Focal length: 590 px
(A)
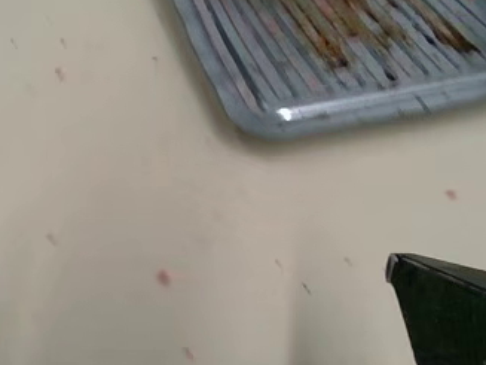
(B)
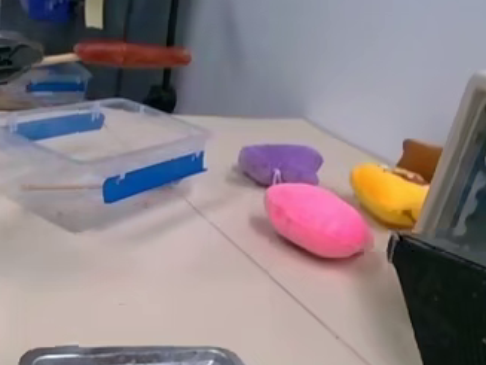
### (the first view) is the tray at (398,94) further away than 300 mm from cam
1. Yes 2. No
2

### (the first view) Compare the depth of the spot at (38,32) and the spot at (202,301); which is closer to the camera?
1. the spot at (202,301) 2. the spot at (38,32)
1

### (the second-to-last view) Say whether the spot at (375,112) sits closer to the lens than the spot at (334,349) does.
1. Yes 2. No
2

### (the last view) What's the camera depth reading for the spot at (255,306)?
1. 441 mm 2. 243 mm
1

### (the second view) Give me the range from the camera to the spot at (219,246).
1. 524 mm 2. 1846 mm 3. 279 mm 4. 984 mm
1

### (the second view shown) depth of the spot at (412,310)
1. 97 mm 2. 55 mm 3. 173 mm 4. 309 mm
1

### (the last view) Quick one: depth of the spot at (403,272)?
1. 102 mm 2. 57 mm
1

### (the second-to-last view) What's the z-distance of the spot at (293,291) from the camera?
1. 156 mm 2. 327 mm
1

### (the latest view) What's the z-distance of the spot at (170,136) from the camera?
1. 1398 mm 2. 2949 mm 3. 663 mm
3

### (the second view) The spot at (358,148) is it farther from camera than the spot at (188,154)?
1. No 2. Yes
2

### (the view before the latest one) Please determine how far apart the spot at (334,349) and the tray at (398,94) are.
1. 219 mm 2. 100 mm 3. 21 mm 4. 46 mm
2

